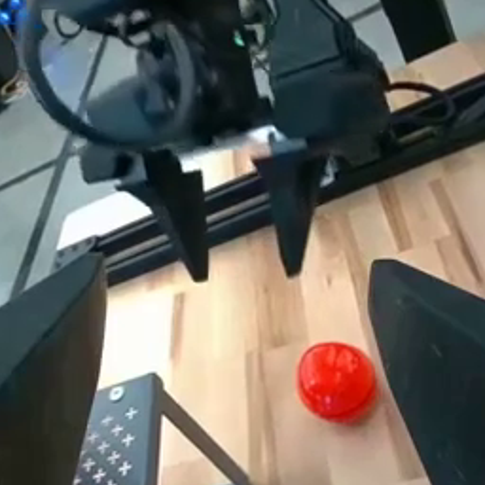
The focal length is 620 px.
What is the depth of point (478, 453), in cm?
7.4
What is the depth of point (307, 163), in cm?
32.9
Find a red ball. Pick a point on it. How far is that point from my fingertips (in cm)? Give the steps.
Where the fingertips would meet: at (240, 281), depth ~ 11.0 cm
Red ball: at (336, 374), depth ~ 40.6 cm
Ahead = object depth - fingertip depth = 40.6 - 11.0 = 29.6 cm
Right of the fingertips ~ 9.1 cm
Down from the fingertips ~ 11.4 cm
Total distance = sqrt(ahead**2 + right**2 + down**2) = sqrt(29.6**2 + 9.1**2 + 11.4**2) = 33.0 cm
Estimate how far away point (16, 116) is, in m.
3.990
